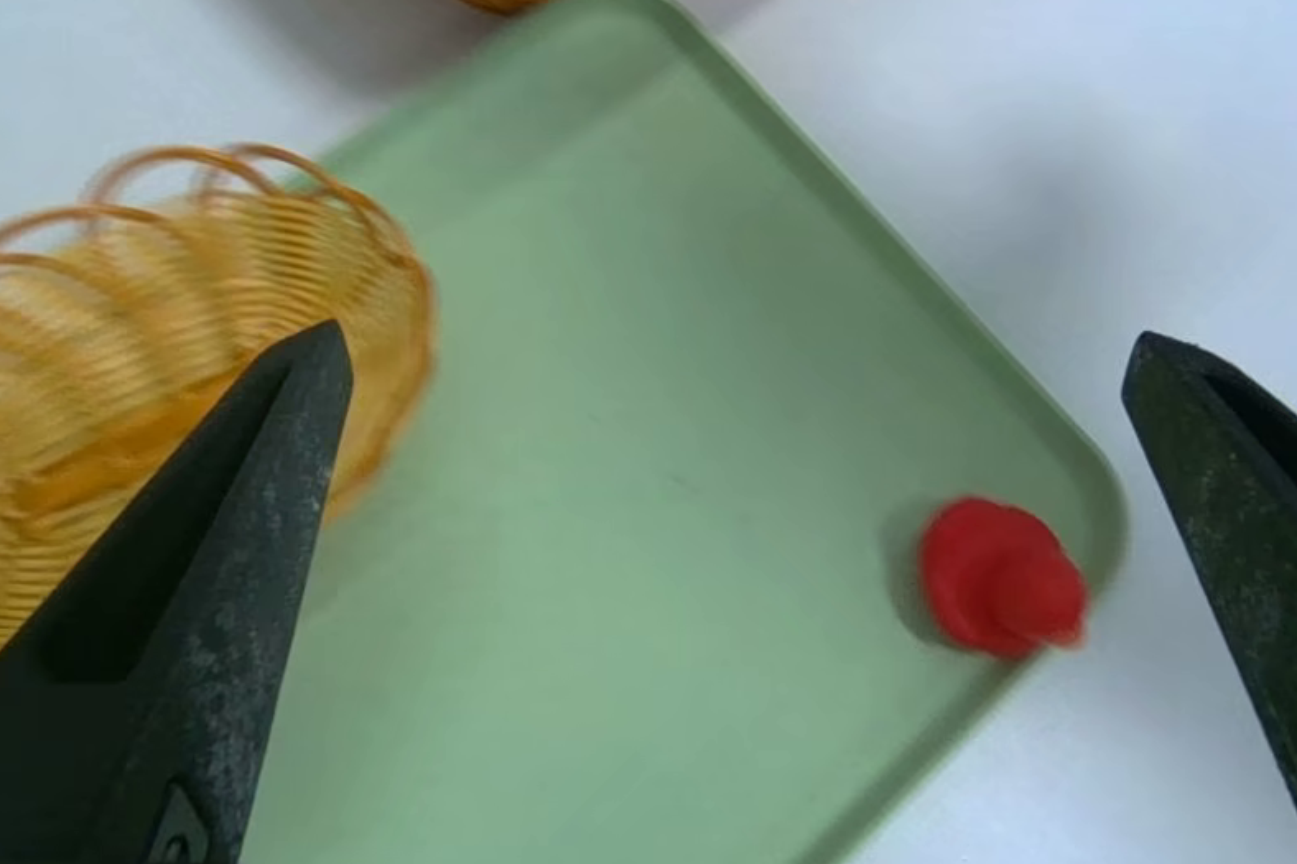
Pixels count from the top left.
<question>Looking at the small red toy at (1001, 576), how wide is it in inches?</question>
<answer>1.6</answer>
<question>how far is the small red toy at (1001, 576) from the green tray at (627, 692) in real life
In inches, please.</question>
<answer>4.5</answer>
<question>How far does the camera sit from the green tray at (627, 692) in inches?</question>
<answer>12.6</answer>
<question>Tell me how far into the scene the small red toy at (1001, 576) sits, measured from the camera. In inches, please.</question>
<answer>12.1</answer>
